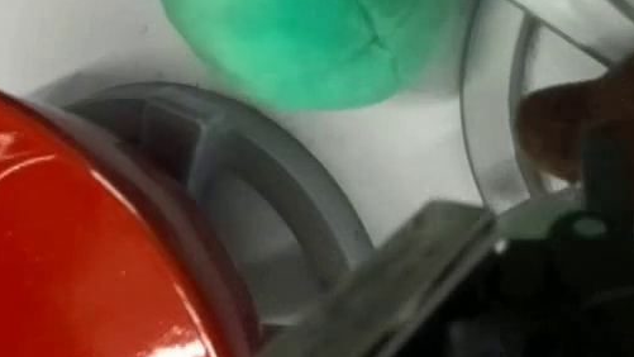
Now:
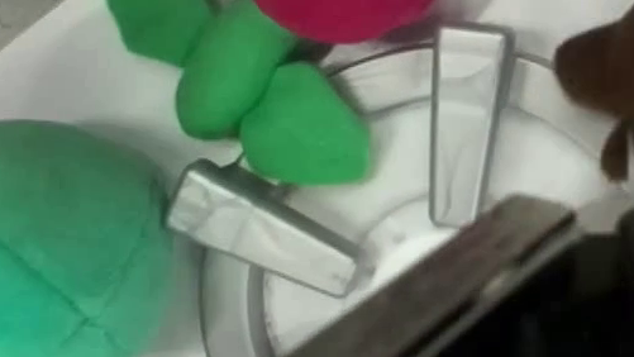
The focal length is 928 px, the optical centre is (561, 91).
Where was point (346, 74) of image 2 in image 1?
out of view
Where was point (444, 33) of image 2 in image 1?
out of view
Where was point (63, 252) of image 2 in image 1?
out of view
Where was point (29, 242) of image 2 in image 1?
out of view
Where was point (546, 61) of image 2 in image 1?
out of view
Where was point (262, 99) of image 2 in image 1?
out of view
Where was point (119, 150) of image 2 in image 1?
out of view
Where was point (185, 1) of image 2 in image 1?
out of view
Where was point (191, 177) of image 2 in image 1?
out of view
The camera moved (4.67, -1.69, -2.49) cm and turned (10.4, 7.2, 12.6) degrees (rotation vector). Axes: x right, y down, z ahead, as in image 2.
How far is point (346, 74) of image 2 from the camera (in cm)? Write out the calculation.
Match in image 1: out of view, so can't triangulate
Depth by eye ≈ 23.7 cm
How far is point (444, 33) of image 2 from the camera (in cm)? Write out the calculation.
Match in image 1: out of view, so can't triangulate
Depth by eye ≈ 21.6 cm
